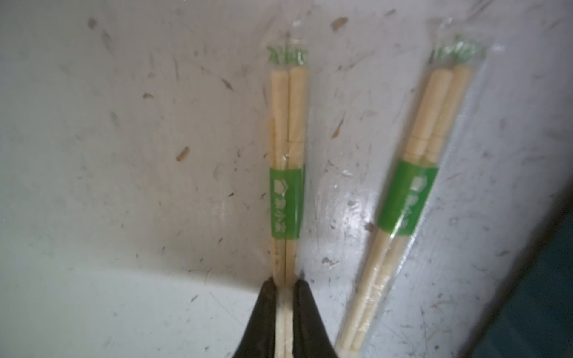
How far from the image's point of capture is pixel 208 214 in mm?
82

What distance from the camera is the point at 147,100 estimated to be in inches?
2.58

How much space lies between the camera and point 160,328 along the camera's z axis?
0.107 m

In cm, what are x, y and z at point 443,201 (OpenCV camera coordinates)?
(6.3, 0.9, 8.0)

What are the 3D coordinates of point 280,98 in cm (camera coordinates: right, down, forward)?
(-0.2, -2.4, 6.4)

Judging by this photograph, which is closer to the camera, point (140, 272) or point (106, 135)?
point (106, 135)

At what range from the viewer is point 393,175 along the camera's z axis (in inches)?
2.98

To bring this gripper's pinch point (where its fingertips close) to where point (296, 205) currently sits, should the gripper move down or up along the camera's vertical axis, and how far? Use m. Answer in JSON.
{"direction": "up", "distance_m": 0.040}

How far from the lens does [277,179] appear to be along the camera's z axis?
0.241ft

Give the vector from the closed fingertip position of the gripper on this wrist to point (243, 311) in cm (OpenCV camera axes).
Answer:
(-2.2, 1.4, 0.8)

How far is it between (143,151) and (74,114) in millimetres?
23

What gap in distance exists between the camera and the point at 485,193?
0.078m

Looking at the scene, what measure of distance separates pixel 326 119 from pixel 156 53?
0.184 ft

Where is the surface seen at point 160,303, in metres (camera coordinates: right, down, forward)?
(-0.063, 0.060, 0.101)

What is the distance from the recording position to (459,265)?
9.2 cm

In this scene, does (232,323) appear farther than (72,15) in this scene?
Yes

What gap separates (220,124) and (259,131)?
1.3 cm

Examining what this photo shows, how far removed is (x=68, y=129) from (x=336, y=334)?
0.148 metres

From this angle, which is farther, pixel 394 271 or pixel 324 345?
pixel 394 271

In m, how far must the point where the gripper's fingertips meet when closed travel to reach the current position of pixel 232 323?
0.038

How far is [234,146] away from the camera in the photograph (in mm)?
72

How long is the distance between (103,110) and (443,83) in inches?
4.33

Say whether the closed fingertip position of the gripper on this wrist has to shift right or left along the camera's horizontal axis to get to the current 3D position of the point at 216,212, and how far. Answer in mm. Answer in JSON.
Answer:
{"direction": "left", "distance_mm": 29}

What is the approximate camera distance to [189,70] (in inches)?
2.46

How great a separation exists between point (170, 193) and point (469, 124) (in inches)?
4.36
